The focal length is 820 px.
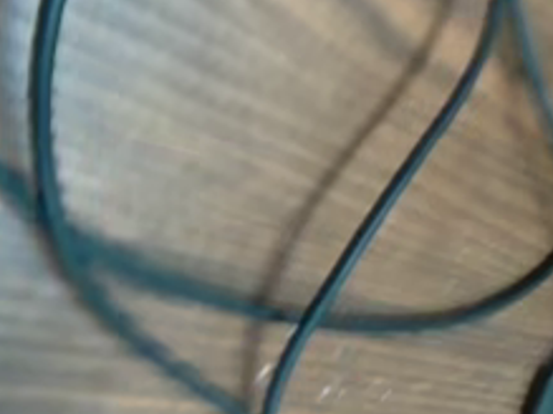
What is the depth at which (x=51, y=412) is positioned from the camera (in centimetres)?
15.7

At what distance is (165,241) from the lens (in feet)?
0.54

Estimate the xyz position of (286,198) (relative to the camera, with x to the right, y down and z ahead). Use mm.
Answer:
(3, -2, 181)

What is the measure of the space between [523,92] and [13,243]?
0.461 feet

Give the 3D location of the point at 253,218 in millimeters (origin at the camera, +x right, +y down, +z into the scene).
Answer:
(-4, 3, 177)

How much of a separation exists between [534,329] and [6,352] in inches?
6.22

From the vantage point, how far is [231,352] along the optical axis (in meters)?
0.18

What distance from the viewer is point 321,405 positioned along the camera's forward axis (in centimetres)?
19.7

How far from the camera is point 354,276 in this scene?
197mm

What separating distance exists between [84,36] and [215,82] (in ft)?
0.09

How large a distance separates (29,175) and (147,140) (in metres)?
0.02

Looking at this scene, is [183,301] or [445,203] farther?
[445,203]

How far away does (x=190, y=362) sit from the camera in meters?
0.17

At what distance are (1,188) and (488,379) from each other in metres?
0.15

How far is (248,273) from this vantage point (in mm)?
178

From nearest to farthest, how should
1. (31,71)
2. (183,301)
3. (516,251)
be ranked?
(31,71) < (183,301) < (516,251)

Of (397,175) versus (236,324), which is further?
(397,175)

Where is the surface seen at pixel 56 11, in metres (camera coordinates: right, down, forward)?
(-0.035, -0.031, 0.146)

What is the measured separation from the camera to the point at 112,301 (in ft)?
0.53

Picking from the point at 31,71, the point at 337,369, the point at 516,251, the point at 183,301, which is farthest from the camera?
the point at 516,251

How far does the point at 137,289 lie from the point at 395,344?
0.07 metres

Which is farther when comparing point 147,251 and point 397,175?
point 397,175

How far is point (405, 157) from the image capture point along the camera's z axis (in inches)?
7.89
